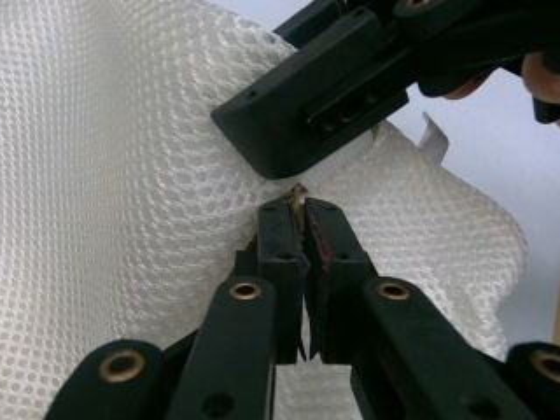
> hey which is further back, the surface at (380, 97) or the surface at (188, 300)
The surface at (188, 300).
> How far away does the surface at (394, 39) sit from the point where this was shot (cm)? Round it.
9 cm.
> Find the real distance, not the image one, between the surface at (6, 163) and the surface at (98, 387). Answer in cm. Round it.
14 cm.
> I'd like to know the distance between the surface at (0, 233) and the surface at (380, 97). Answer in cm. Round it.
16 cm.
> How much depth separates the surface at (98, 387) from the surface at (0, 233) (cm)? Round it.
10 cm.
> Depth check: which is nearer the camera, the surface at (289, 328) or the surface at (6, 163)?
The surface at (289, 328).
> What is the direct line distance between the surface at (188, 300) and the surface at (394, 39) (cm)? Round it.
9 cm.
